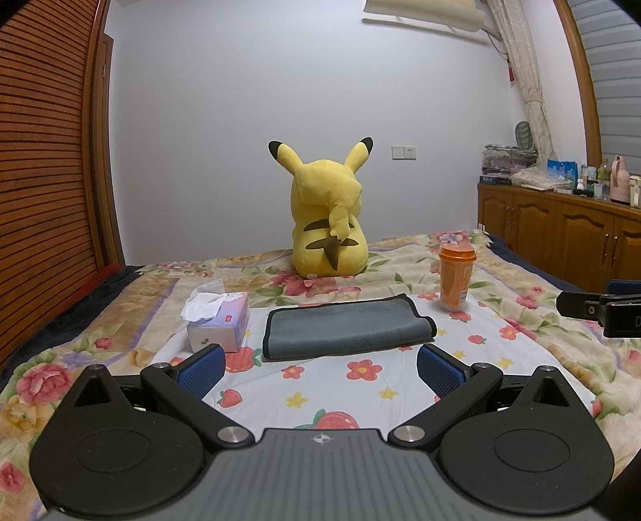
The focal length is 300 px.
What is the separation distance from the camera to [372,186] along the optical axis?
1.873m

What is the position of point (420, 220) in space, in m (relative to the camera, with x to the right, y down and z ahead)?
(0.671, -0.402, 1.981)

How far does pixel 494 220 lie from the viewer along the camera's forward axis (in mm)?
1810

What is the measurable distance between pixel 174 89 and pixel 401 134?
154.1cm

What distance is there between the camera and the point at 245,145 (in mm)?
1685

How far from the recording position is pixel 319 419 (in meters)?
0.348

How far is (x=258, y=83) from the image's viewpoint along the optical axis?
61.21 inches

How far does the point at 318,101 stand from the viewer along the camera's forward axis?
165.0 cm

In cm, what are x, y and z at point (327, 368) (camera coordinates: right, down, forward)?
(0.5, 14.1, 45.3)

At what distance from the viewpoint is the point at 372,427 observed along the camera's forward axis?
1.081 ft

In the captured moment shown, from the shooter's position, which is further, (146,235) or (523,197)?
(146,235)

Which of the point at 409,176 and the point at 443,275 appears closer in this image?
the point at 443,275

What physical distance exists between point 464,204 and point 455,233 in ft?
3.078

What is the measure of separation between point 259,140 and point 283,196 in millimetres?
395

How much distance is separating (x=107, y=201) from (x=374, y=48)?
6.730 feet

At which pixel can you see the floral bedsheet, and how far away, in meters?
[361, 384], 0.410 meters

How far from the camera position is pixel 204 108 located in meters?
1.558

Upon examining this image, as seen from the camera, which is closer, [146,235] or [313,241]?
[313,241]

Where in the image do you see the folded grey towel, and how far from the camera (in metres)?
(347,326), 0.555 metres
